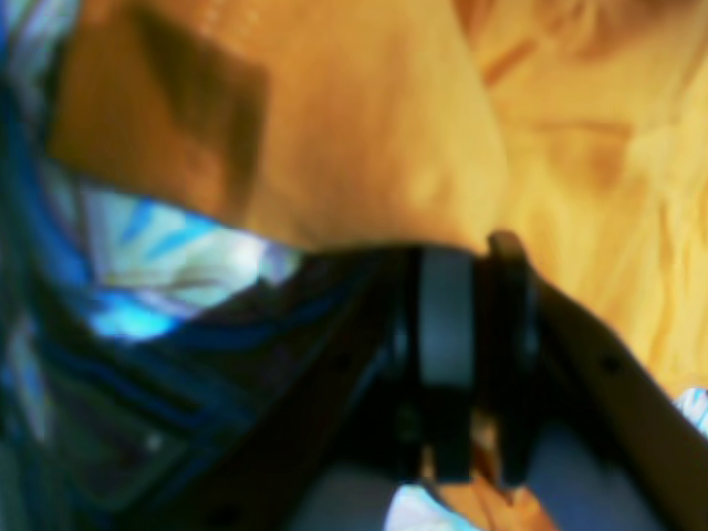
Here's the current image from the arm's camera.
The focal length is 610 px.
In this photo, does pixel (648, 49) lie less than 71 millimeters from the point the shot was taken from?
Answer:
no
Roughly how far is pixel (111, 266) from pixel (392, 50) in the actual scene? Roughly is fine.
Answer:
56 millimeters
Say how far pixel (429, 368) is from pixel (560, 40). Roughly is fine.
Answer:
82 millimeters
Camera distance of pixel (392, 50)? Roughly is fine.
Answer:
101 millimeters
